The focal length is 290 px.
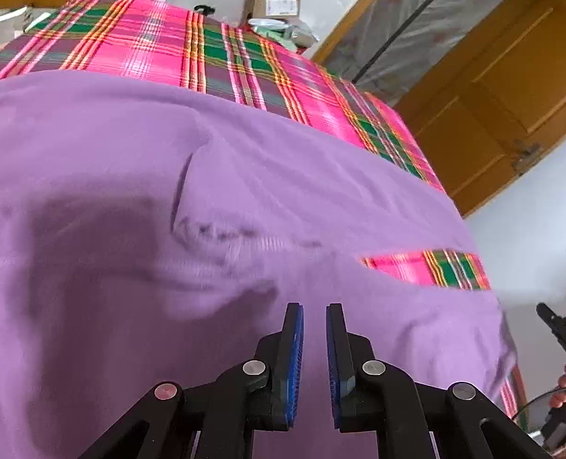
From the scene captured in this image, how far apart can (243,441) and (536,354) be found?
1.58m

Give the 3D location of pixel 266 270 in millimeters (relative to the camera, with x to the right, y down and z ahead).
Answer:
(-11, 27, 187)

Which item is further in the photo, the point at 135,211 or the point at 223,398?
the point at 135,211

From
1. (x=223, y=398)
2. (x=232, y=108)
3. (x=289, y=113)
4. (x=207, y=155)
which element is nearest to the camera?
(x=223, y=398)

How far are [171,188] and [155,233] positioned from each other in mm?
37

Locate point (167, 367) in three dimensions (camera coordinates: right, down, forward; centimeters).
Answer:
(-6.1, 6.9, 12.7)

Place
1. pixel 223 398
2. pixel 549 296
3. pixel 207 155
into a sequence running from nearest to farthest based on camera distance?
pixel 223 398, pixel 207 155, pixel 549 296

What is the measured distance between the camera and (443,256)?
13.77 inches

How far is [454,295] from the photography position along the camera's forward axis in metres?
0.30

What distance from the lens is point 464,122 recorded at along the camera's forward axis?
1291mm

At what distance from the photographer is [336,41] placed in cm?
119.8

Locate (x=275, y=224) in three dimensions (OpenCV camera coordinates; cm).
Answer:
(-0.6, -0.4, 21.3)

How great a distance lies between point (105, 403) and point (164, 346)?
0.05 metres

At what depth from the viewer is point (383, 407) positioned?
0.198ft

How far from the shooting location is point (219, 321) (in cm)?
15.5

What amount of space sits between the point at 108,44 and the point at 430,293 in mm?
476

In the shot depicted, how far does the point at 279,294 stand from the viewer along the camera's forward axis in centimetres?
18.4

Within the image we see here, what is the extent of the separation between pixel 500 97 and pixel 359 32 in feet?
2.93

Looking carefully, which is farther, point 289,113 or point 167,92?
point 289,113

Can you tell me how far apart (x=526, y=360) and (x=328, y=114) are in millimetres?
1483

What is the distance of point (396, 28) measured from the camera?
4.450 ft

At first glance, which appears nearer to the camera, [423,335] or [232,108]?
[423,335]

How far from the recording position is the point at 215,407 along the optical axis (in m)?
0.06
